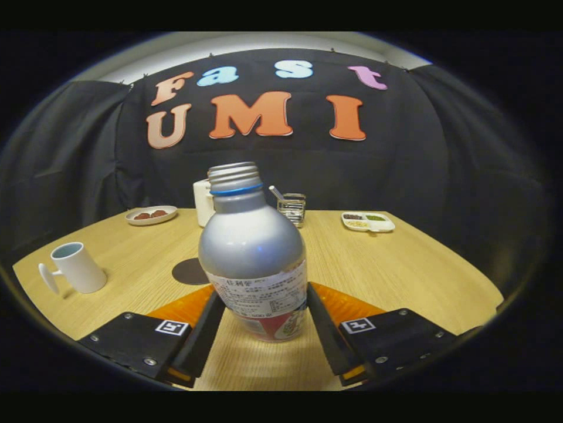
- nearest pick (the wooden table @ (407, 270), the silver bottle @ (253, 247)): the silver bottle
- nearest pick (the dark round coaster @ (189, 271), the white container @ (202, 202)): the dark round coaster
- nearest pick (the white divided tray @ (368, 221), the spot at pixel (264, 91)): the white divided tray @ (368, 221)
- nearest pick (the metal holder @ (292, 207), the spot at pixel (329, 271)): the spot at pixel (329, 271)
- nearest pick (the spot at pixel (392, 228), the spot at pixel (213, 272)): the spot at pixel (213, 272)
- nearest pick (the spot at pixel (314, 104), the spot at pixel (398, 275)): the spot at pixel (398, 275)
